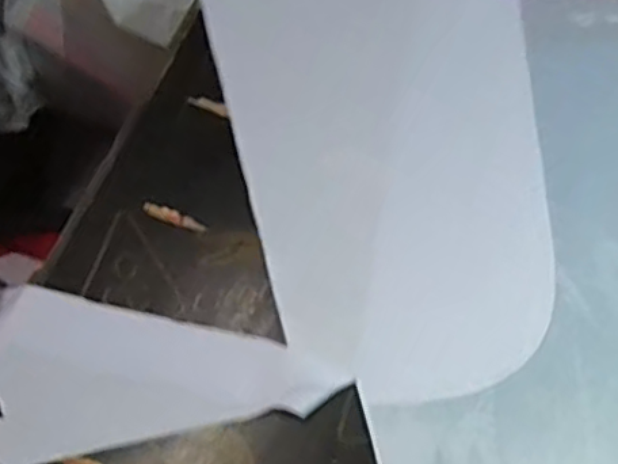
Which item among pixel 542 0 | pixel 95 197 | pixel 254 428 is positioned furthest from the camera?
pixel 542 0

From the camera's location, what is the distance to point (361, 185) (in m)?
0.565

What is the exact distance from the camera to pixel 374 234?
0.555 meters

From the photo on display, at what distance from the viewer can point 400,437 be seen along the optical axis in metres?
0.502

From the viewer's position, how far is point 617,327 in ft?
1.740

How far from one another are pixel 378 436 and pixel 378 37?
0.996 feet

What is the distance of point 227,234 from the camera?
1.806 feet

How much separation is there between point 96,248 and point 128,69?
477mm

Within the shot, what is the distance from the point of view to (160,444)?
0.500 metres

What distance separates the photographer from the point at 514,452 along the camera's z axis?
1.634ft

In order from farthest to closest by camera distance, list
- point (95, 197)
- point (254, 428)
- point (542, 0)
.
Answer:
1. point (542, 0)
2. point (95, 197)
3. point (254, 428)

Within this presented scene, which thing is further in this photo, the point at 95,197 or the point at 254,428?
the point at 95,197

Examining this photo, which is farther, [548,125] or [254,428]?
[548,125]

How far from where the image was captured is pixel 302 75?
1.940 feet

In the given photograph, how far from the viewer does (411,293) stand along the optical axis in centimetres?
54.1

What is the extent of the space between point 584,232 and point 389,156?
0.495 ft

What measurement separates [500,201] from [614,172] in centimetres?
8.8

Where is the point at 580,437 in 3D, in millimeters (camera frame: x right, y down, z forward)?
(176, 133, 501)

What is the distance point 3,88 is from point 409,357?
1.991 ft

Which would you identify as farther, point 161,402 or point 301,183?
point 301,183

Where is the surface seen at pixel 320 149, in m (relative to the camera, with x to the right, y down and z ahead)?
(0.009, -0.061, 0.574)

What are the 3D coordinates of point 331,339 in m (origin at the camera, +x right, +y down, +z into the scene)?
(0.015, 0.073, 0.522)

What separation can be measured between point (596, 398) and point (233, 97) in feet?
1.102
